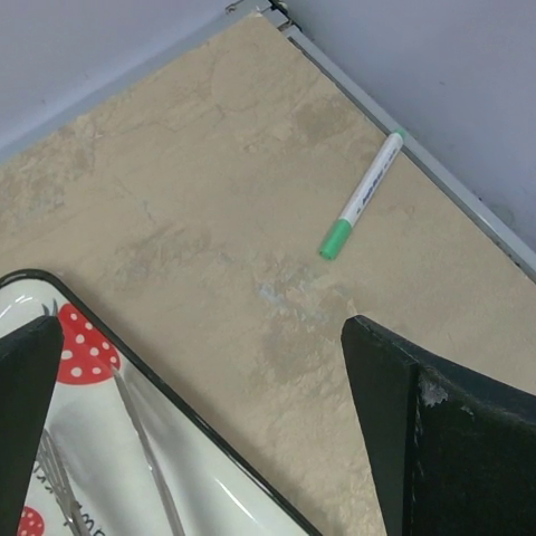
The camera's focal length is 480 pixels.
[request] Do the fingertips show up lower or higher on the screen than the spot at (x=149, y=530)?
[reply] The fingertips are higher in the camera image.
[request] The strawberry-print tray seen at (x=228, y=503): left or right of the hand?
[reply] The answer is right.
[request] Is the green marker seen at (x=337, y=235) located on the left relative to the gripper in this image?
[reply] no
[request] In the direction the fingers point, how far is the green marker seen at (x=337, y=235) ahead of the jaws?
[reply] 16.4 centimetres more.
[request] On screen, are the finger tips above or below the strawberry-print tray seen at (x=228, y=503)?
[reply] The finger tips appear above the strawberry-print tray seen at (x=228, y=503) in the picture.
